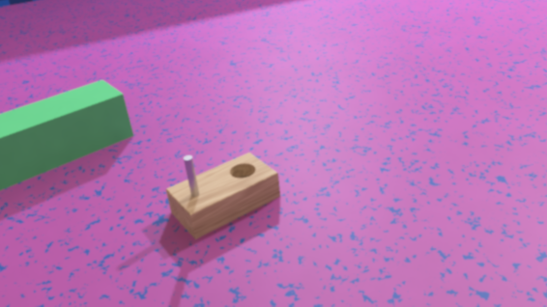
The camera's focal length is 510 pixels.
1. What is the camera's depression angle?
~32 degrees
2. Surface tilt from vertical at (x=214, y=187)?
~90 degrees
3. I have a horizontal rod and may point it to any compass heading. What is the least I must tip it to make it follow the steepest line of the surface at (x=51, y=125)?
~89 degrees
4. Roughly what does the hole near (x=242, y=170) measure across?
~2 cm
